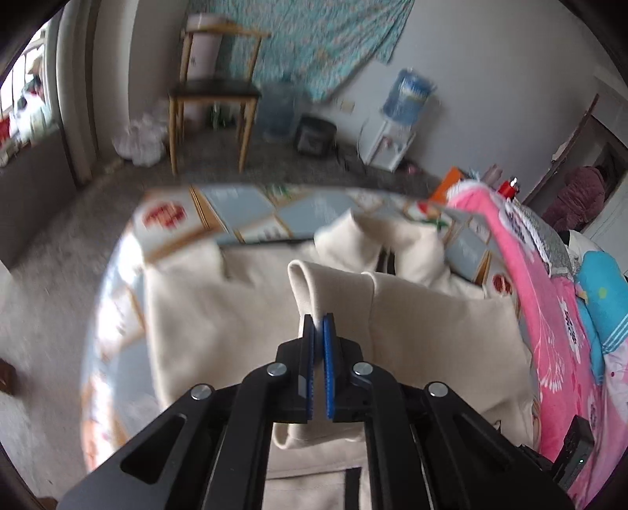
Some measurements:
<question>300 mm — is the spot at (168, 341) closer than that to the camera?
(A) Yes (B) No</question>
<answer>A</answer>
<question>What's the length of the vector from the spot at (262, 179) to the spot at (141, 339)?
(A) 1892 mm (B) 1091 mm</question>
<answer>B</answer>
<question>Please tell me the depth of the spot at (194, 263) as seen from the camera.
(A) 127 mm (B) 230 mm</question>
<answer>B</answer>
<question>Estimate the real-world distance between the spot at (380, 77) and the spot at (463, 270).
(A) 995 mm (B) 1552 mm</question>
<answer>B</answer>
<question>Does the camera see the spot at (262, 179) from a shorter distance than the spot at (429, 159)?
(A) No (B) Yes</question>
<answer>B</answer>
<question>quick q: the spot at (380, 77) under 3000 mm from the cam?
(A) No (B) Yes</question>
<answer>B</answer>
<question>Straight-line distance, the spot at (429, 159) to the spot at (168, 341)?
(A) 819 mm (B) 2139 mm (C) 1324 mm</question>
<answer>B</answer>
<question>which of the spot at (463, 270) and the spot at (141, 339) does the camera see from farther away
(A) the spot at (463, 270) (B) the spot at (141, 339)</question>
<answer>A</answer>
